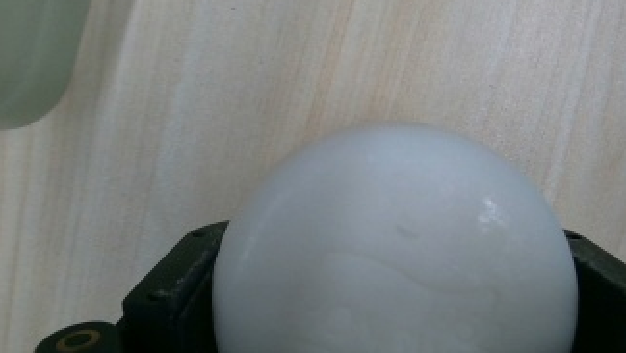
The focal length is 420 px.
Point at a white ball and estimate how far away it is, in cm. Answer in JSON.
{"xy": [395, 294], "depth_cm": 6.5}
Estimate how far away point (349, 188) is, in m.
0.066
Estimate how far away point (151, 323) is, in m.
0.066
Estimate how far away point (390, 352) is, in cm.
6.5
